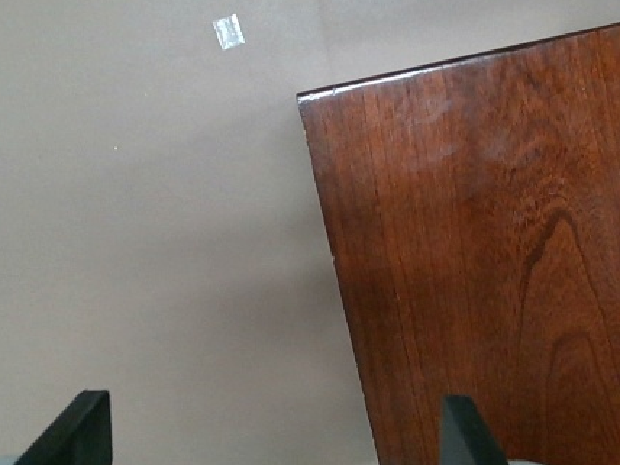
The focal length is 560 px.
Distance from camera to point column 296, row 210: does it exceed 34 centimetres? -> Yes.
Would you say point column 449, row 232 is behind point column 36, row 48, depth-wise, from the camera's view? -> No.
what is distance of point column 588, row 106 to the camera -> Its depth is about 35.9 centimetres.
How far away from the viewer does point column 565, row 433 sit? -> Point column 565, row 433 sits about 41.7 centimetres away.
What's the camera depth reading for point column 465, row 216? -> Point column 465, row 216 sits about 37.6 centimetres away.
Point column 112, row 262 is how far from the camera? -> Close to 60.2 centimetres.
